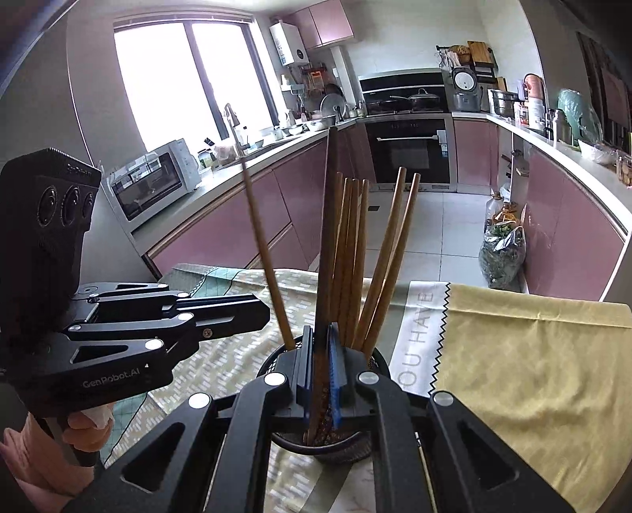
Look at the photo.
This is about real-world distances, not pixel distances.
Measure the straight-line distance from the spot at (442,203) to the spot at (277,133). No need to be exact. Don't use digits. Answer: one hundred fifty-eight centimetres
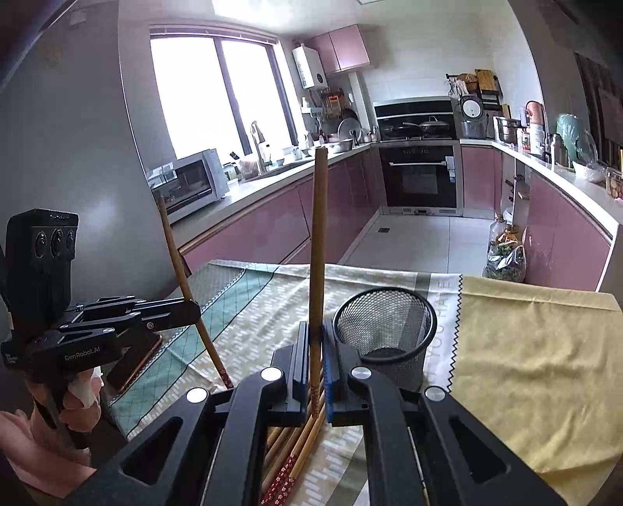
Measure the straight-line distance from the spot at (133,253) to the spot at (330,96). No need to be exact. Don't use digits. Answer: two hundred seventy-seven centimetres
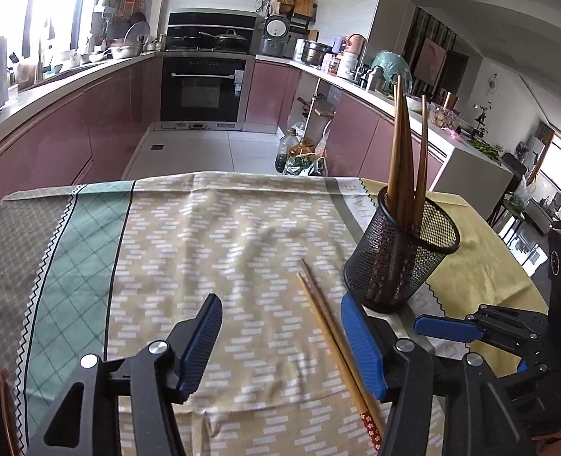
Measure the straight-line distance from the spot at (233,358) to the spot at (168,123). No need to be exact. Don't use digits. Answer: two hundred forty-eight centimetres
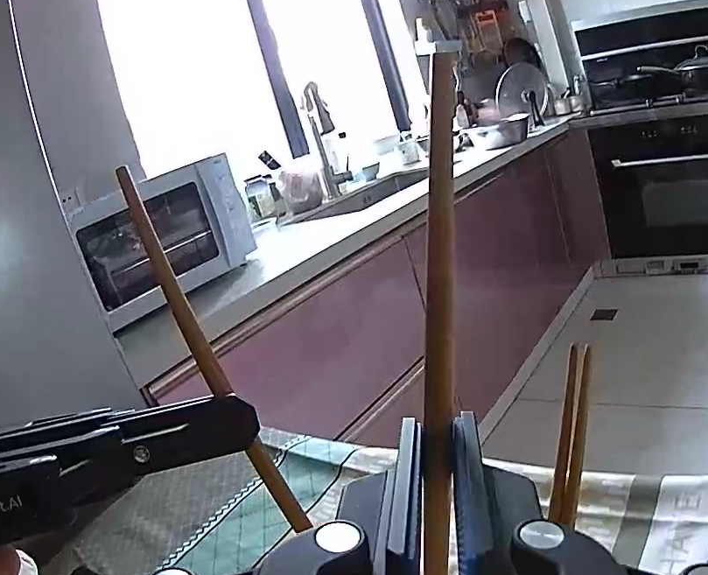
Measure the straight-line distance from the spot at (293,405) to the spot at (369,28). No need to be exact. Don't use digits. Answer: two hundred three centimetres
